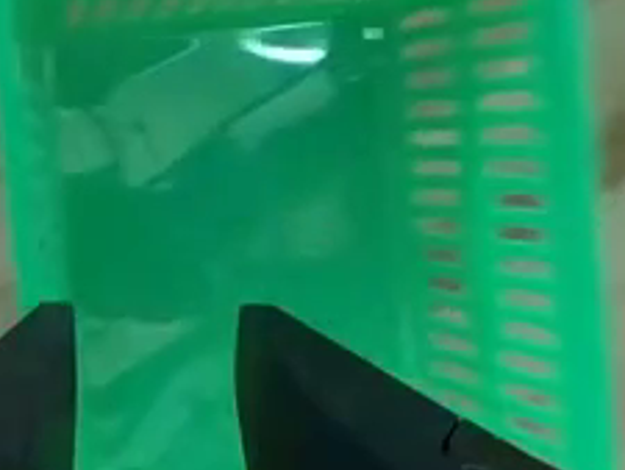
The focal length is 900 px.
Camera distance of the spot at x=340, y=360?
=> 9.2 centimetres
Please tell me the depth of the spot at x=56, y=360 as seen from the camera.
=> 8.6 centimetres
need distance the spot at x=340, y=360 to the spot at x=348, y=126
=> 15.0 centimetres
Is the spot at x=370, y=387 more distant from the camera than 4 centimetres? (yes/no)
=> yes
